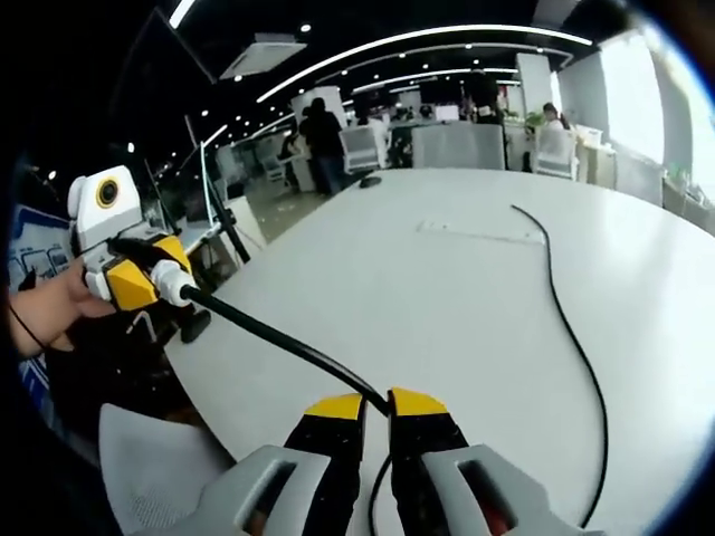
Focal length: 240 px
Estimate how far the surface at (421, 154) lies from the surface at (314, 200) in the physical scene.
281.3 cm.

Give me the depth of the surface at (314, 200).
352.2 cm.

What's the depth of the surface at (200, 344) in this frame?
39.9 cm.

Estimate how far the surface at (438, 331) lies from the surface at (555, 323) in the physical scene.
18.2 cm.

